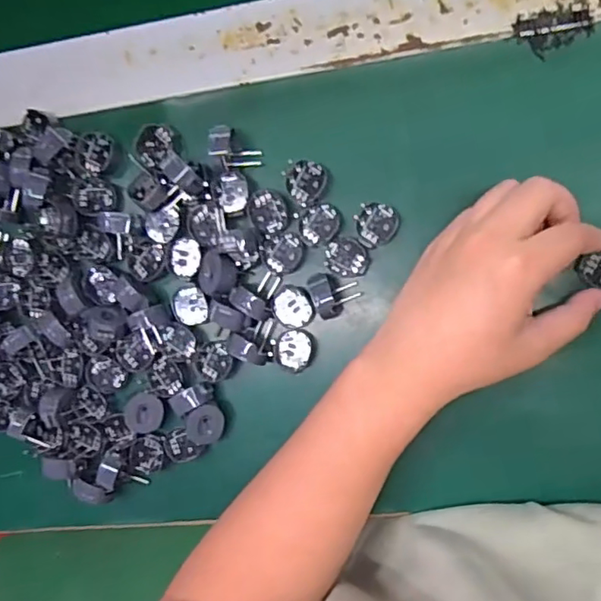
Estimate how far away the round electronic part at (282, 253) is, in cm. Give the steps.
Endpoints: (286, 231), (286, 274)
Actual span ~ 2.8 cm
Span in the image = 274 - 231 = 43 px
Focal length ~ 570 px
Depth = focal length * actual span / span in the image = 570 * 2.8 / 43 = 37.1 cm
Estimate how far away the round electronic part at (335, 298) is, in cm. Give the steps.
Endpoints: (308, 293), (361, 293)
Actual span ~ 3.5 cm
Span in the image = 361 - 308 = 53 px
Depth = focal length * actual span / span in the image = 570 * 3.5 / 53 = 37.6 cm
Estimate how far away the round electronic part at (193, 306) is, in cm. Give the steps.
Endpoints: (190, 285), (190, 327)
Actual span ~ 2.9 cm
Span in the image = 327 - 285 = 42 px
Depth = focal length * actual span / span in the image = 570 * 2.9 / 42 = 39.4 cm
